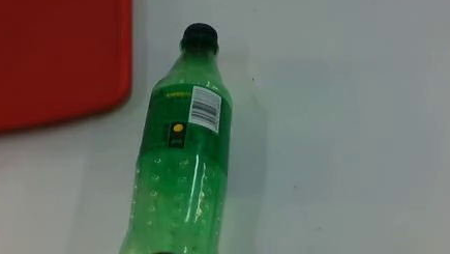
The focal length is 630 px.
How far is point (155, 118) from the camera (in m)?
0.438
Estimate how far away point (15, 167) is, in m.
0.482
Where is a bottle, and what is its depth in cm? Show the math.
Pixel: (184, 150)
Opposite edges: (136, 162), (226, 180)
Span in pixels = √((226 - 136)² + (180 - 162)²) = 92 px
Actual span ≈ 6.1 cm
Depth = focal length × actual span / span in pixels = 630 × 6.1 / 92 = 41.8 cm
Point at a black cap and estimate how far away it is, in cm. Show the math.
Pixel: (201, 36)
Opposite edges: (183, 35), (217, 39)
Span in pixels = √((217 - 183)² + (39 - 35)²) = 34 px
Actual span ≈ 2.8 cm
Depth = focal length × actual span / span in pixels = 630 × 2.8 / 34 = 51.9 cm
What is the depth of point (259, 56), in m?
0.547
